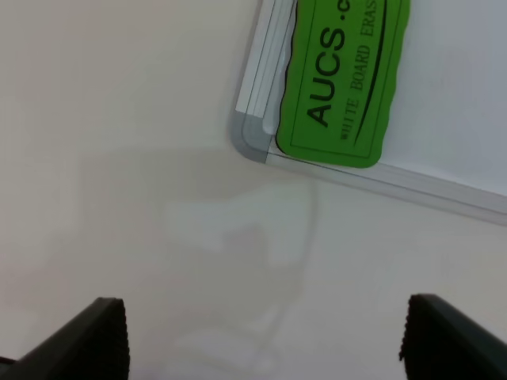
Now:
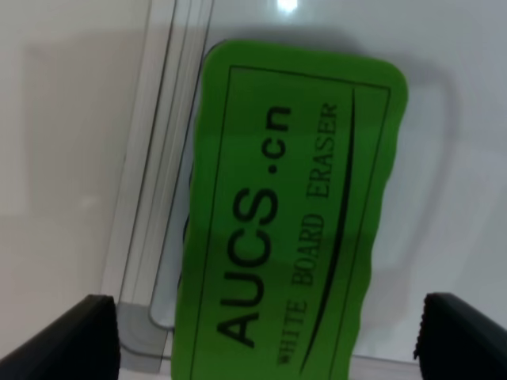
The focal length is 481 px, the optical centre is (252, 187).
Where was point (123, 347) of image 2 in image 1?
[245, 144]
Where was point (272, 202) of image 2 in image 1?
[341, 37]
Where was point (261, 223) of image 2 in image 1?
[335, 49]
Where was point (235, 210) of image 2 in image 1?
[321, 40]
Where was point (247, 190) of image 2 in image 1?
[328, 28]
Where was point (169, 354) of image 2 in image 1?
[271, 151]
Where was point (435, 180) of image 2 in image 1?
[436, 50]
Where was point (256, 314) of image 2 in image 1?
[329, 106]
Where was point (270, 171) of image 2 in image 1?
[341, 18]
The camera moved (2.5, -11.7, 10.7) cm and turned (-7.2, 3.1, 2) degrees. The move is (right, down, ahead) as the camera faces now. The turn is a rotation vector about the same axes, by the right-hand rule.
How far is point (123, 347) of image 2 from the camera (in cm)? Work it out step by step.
Match in image 1: (245, 144)
Lens distortion: small
Corrected for the turn = (245, 144) rotated by (7.2, -3.1, -2) degrees = (216, 83)
Shift in y = 83 − 347 = -264 px
Pixels from centre = 83 − 187 = -104 px
Depth = (focal length × move down − pixels from centre × move ahead) / shift = (481 × (-11.7) − (-104) × 10.7) / (-264) = (-5627.7 − (-1112.8)) / (-264) = -4514.9 / (-264) = 17.1 cm
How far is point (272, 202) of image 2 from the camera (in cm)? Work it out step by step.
Match in image 1: (341, 37)
Lens distortion: small
Corrected for the turn = (341, 37) rotated by (7.2, -3.1, -2) degrees = (311, -34)
Shift in y = -34 − 202 = -236 px
Pixels from centre = -34 − 187 = -221 px
Depth = (focal length × move down − pixels from centre × move ahead) / shift = (481 × (-11.7) − (-221) × 10.7) / (-236) = (-5627.7 − (-2364.7)) / (-236) = -3263 / (-236) = 13.8 cm
